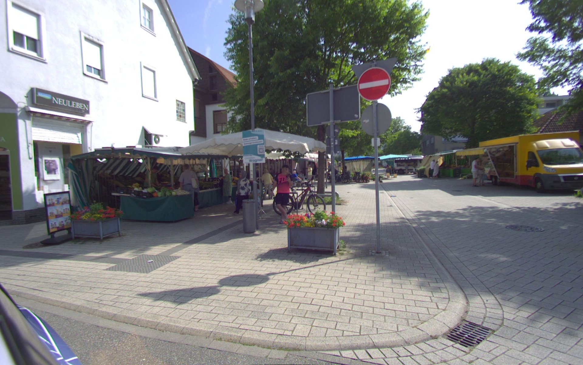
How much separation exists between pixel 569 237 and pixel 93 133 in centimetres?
1498

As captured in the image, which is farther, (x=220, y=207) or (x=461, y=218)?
(x=220, y=207)

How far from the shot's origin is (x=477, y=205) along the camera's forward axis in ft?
37.4

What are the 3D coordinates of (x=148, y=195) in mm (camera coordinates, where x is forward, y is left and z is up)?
(9133, 4172, -408)

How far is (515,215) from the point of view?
8.89 meters

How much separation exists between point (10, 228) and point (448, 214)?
531 inches

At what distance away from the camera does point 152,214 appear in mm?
9230

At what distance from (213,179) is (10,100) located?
8.30 metres

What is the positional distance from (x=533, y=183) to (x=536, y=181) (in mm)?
349

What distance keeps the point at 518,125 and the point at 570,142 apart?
10482 mm

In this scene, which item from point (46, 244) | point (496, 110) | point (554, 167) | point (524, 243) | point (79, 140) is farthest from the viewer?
point (496, 110)

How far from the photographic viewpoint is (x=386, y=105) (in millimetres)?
5563

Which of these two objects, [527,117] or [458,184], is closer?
[458,184]

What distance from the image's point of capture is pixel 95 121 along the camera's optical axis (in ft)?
39.6

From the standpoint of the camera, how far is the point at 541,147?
14.3 m

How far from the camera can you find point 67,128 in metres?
11.2

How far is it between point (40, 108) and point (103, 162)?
2.48 m

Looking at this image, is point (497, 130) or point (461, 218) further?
point (497, 130)

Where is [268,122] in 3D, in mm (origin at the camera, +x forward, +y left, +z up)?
(12689, 763, 2394)

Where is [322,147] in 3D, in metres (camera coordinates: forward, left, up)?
(9.23, -1.07, 1.00)

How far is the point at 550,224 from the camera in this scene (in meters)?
7.49

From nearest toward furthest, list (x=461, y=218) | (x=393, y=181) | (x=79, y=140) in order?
(x=461, y=218)
(x=79, y=140)
(x=393, y=181)

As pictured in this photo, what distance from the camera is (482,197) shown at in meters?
13.6
